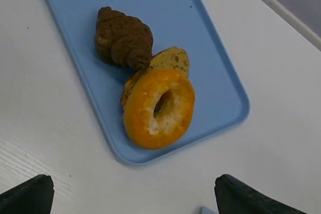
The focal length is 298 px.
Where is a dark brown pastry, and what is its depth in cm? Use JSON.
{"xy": [122, 36], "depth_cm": 33.6}
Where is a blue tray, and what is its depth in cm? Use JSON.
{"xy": [212, 77], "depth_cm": 42.8}
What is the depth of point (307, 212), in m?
0.43
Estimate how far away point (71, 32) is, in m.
0.37
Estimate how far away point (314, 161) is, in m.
0.46
